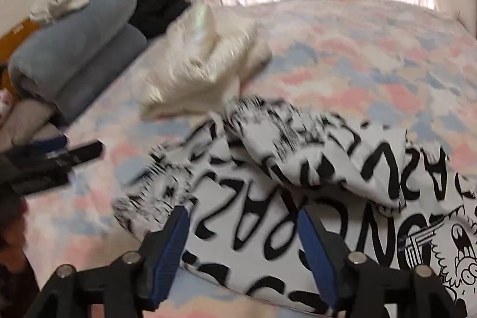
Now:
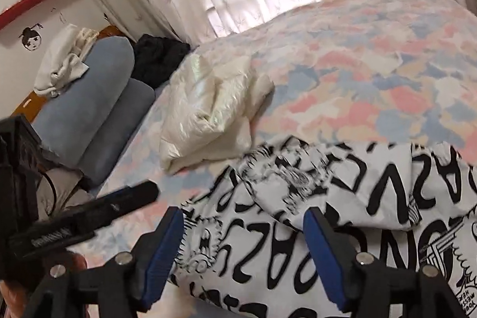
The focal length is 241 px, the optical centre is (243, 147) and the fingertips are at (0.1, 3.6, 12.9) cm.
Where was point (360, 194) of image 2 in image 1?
[354, 159]
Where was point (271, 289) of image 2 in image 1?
[236, 251]
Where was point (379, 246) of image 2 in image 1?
[360, 225]
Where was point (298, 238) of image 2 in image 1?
[275, 199]
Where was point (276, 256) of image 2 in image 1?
[247, 216]
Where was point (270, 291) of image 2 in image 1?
[234, 252]
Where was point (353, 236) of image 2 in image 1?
[335, 208]
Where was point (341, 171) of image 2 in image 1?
[336, 133]
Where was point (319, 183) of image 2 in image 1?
[316, 136]
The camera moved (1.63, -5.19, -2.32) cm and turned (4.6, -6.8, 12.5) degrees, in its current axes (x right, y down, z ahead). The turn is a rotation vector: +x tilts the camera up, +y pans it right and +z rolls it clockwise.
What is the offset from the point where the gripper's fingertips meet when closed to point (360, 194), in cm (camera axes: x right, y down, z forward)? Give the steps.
In image 1: (354, 159)
Lens distortion: too large to triangulate
Depth ≈ 24.9 cm
Right of the camera ≈ 13.5 cm
Down from the camera ≈ 5.4 cm
Offset = (right, down, depth) − fingertips = (13.5, 5.4, 24.9) − (0.1, 3.6, 12.9) = (13.4, 1.8, 12.0) cm
Between the fingers? no
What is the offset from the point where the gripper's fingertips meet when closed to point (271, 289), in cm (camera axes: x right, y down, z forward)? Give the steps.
In image 1: (236, 251)
Lens distortion: too large to triangulate
Depth ≈ 30.1 cm
Right of the camera ≈ 4.1 cm
Down from the camera ≈ 20.5 cm
Offset = (right, down, depth) − fingertips = (4.1, 20.5, 30.1) − (0.1, 3.6, 12.9) = (4.0, 16.9, 17.2) cm
Between the fingers? no
